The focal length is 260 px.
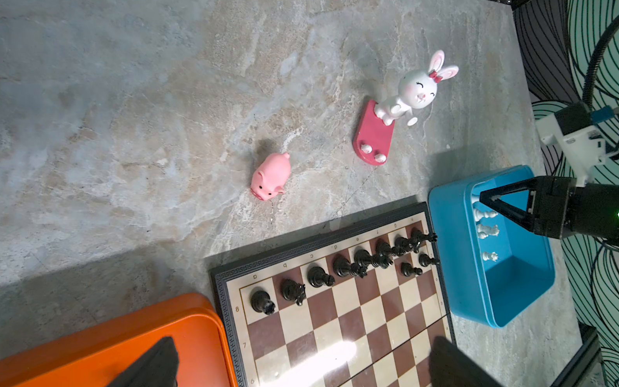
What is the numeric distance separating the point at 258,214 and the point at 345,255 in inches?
4.10

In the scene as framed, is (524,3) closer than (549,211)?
No

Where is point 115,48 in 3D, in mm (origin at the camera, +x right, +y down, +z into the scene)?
(-166, -115, 222)

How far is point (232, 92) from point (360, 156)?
0.538 feet

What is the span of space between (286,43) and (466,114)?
1.099ft

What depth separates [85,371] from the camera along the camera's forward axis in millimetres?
187

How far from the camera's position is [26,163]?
0.187m

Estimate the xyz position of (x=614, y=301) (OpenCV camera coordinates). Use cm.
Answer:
(66.5, 22.0, 58.5)

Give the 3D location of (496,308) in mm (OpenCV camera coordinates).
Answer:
(273, 158, 388)

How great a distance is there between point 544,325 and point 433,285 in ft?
1.138

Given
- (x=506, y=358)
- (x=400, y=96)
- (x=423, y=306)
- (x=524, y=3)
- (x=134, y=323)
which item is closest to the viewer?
(x=134, y=323)

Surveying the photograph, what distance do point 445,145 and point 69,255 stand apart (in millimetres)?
469

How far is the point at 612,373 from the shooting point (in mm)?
613

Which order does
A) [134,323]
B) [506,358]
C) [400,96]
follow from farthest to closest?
1. [506,358]
2. [400,96]
3. [134,323]

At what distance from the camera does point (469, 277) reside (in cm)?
34.8

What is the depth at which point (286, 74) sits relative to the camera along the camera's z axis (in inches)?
11.76

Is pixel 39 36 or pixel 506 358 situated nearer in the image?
pixel 39 36

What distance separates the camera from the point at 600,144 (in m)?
0.304

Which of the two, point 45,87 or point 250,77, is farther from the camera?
point 250,77

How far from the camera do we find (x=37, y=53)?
7.77 inches

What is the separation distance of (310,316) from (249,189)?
0.134 metres

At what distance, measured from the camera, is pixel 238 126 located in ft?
0.874

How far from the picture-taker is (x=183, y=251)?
229mm
